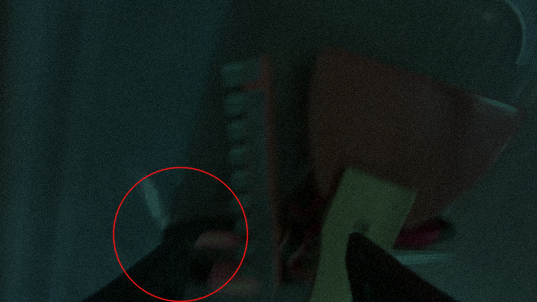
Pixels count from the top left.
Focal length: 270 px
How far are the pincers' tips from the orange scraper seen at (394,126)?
About 75 millimeters straight-line.
